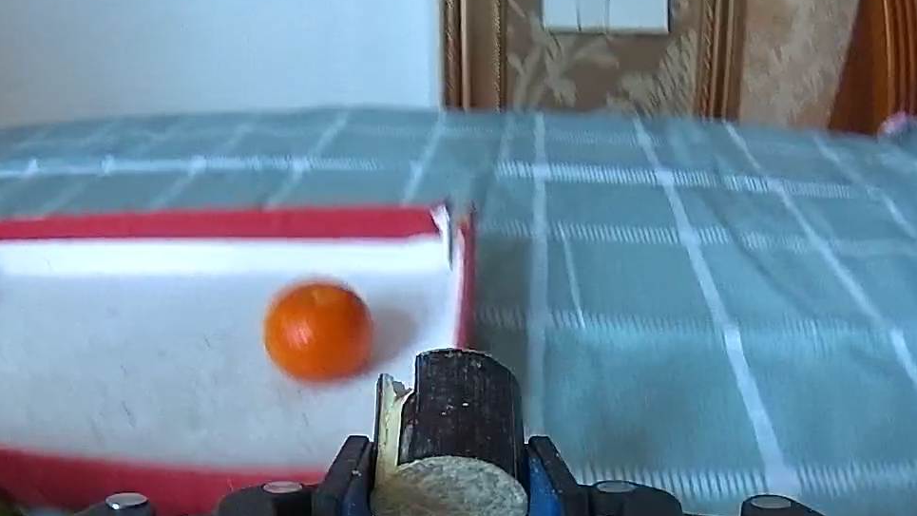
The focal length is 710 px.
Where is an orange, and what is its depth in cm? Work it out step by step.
Position in the image: (319, 326)
Edge pixels: (264, 331), (372, 331)
Apparent size = 372 - 264 = 108 px
Physical size ~ 4.4 cm
Depth = focal length * physical size / apparent size = 710 * 4.4 / 108 = 28.9 cm
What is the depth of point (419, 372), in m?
0.14
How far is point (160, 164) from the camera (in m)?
0.56
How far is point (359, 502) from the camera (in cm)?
10.9
